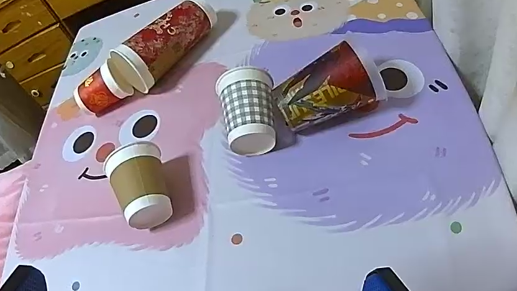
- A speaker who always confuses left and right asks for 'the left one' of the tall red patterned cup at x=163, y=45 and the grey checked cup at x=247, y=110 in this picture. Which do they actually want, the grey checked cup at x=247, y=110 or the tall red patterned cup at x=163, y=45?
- the grey checked cup
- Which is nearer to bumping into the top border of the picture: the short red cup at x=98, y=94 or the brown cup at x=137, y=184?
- the short red cup
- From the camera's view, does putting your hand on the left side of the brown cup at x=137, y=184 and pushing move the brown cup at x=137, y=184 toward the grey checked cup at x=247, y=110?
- yes
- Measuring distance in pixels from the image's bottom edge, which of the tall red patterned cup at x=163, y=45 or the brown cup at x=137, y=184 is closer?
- the brown cup
